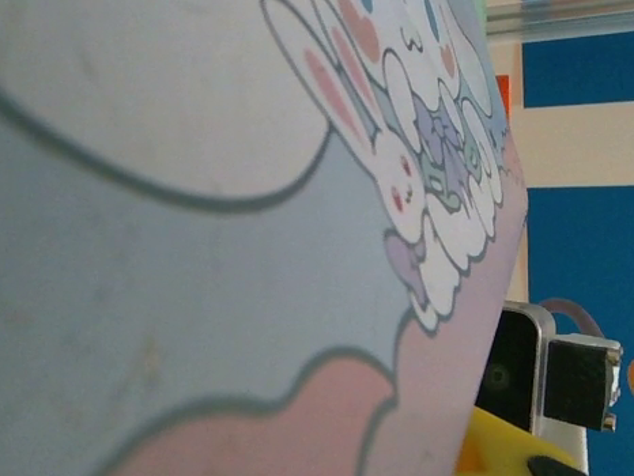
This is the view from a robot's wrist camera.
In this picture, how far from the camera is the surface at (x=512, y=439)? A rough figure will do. About 7cm.
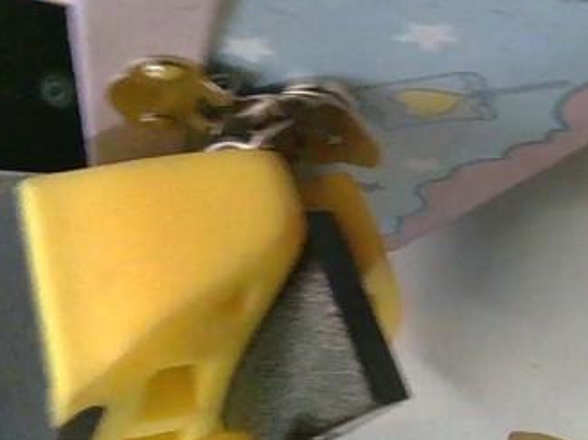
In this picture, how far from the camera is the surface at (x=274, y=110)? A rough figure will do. About 9cm.
